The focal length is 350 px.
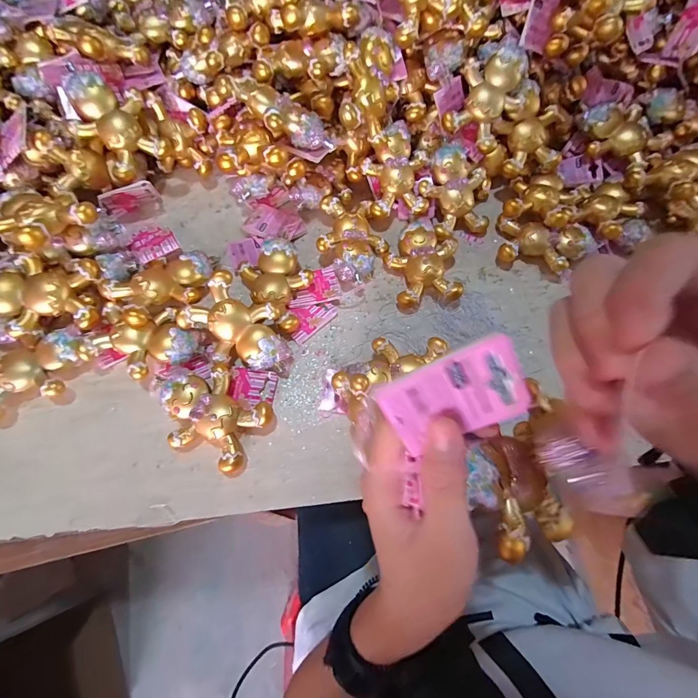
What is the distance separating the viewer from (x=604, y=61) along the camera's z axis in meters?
0.477

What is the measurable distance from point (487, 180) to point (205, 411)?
43.9cm

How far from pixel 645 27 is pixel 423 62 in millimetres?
271

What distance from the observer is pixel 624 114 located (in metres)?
0.458

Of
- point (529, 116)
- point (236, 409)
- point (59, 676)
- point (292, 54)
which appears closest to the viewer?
point (236, 409)

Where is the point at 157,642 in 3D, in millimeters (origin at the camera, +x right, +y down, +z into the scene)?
(-464, 711, 860)

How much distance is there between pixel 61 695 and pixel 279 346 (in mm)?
1148

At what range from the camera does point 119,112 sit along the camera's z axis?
393mm

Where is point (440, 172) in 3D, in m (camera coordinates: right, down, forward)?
(0.110, -0.212, 0.427)

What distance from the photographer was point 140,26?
0.426m

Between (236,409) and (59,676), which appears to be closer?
(236,409)

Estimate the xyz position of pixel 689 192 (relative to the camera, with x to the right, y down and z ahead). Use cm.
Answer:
(38.0, -17.4, 39.5)

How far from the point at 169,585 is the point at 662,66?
1318 mm

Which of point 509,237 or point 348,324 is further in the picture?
point 509,237

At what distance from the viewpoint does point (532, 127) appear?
0.431 m

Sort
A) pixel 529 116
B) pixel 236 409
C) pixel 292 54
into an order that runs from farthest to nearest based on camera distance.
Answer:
pixel 529 116
pixel 292 54
pixel 236 409

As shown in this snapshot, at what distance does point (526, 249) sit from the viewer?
1.390 ft

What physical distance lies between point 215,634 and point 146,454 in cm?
78.9

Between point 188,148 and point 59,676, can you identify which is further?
point 59,676

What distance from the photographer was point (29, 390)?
0.351 m

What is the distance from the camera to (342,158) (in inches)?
17.61

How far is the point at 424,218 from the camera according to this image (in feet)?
1.417

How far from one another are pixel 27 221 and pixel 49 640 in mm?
1062
